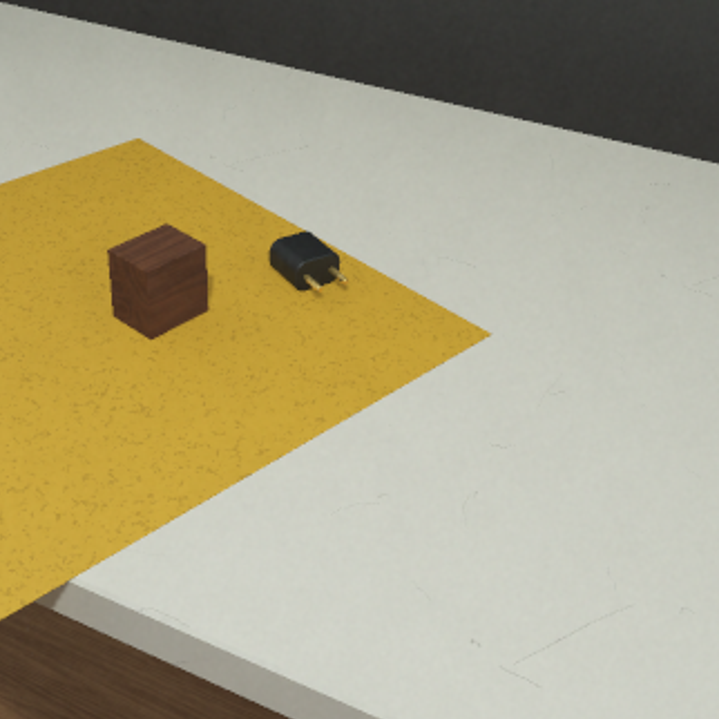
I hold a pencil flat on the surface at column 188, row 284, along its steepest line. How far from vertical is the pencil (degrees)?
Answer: 0°
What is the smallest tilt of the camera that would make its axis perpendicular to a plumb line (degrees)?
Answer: 36°
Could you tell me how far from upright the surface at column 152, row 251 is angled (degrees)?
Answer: 90°
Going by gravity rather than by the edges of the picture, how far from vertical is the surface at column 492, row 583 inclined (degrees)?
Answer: 90°
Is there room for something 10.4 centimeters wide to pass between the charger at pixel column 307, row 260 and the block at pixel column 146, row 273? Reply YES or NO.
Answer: NO
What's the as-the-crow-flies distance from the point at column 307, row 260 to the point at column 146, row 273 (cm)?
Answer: 11.2 centimeters
